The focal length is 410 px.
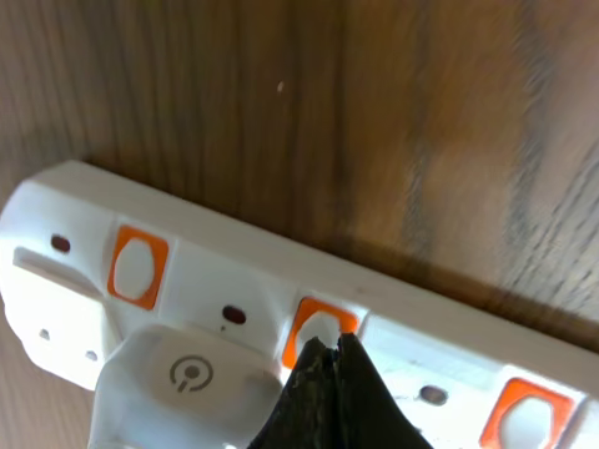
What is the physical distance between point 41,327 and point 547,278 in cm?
14.7

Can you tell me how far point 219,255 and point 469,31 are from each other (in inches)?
2.98

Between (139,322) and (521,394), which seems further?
(139,322)

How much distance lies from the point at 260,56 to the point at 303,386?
7.2 centimetres

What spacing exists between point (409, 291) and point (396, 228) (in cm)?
1.8

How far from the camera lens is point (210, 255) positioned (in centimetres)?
10.5

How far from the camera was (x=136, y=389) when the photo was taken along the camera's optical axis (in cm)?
8.5

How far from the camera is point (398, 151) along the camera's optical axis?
3.72 inches

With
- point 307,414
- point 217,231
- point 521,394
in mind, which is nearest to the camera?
point 307,414

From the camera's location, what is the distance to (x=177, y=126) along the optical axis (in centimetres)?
11.1

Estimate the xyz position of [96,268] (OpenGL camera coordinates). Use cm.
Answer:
(-5.6, -1.2, -11.4)

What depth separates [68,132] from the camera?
0.412ft

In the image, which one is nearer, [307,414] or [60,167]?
[307,414]

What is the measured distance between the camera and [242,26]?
9.2cm

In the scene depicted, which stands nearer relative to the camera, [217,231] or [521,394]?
[521,394]

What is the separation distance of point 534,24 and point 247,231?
0.269 feet

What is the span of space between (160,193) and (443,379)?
0.302 ft

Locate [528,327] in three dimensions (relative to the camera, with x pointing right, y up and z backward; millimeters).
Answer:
(61, -28, -105)

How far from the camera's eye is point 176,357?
0.092m

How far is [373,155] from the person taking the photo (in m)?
0.097

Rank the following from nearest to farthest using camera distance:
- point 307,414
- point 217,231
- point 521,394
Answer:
point 307,414, point 521,394, point 217,231

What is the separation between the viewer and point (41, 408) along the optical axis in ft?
0.770

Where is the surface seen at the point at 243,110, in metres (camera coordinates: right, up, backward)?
(-0.014, 0.029, -0.102)
